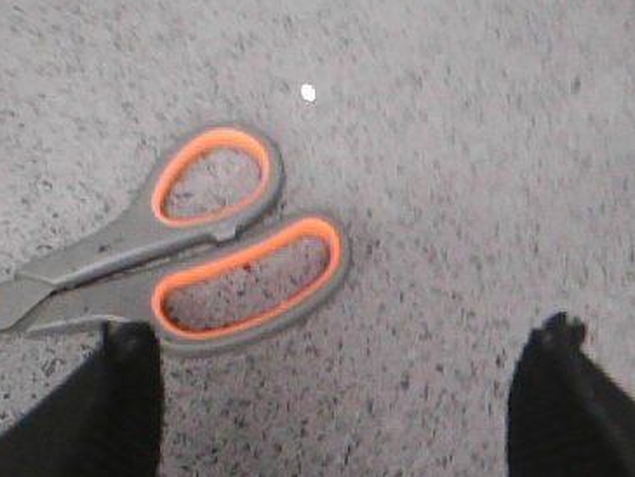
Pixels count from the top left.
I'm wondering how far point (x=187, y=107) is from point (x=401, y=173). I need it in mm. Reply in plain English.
A string stretched from point (x=401, y=173) to point (x=187, y=107) would measure 83 mm.
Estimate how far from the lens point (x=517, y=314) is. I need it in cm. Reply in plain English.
Seen from the camera, point (x=517, y=314) lies at a depth of 30.4 cm.
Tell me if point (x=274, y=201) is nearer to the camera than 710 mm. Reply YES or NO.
YES
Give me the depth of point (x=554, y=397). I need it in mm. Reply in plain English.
Seen from the camera, point (x=554, y=397) lies at a depth of 100 mm.
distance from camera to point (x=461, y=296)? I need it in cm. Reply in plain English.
Point (x=461, y=296) lies at roughly 30.4 cm from the camera.
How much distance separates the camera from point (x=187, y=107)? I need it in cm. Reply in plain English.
The camera is separated from point (x=187, y=107) by 31.6 cm.
